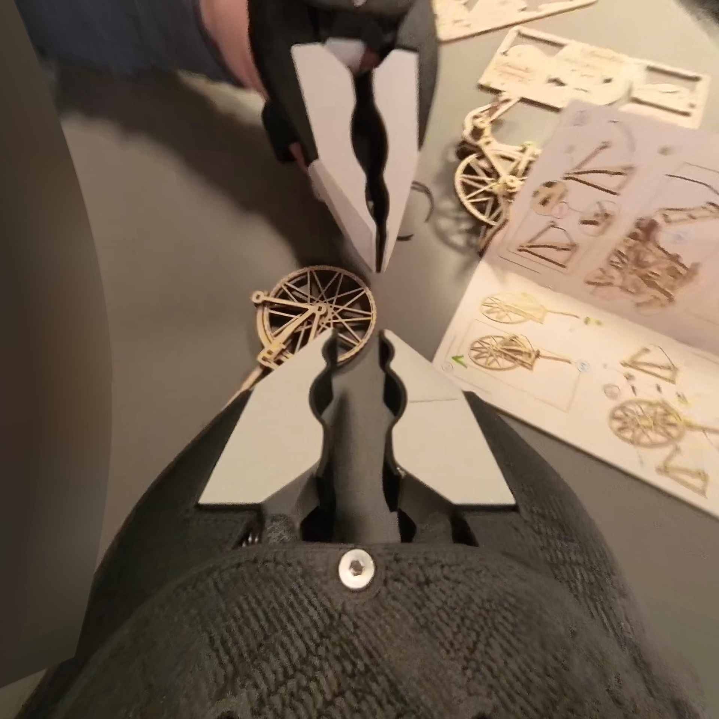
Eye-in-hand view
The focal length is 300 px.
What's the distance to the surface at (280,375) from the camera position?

about 102mm

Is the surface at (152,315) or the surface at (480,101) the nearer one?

the surface at (152,315)

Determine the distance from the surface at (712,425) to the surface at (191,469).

about 241mm

